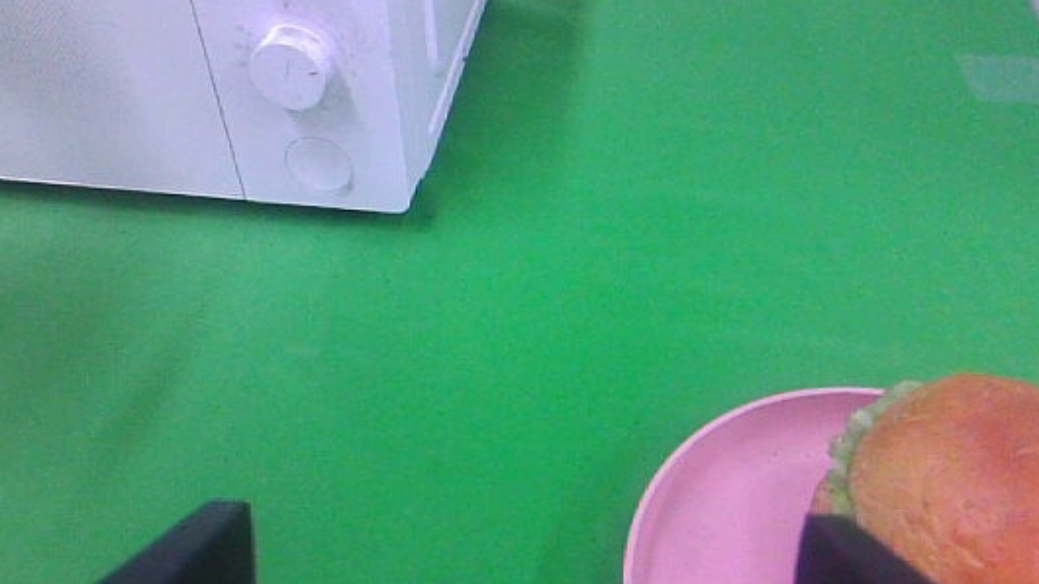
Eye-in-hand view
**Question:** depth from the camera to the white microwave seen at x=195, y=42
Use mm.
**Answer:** 468 millimeters

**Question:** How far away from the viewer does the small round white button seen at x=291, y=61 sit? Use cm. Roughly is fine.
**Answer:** 45 centimeters

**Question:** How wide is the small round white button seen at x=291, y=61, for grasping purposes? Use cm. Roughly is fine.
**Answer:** 4 centimeters

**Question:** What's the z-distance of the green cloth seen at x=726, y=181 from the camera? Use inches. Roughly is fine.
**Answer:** 23 inches

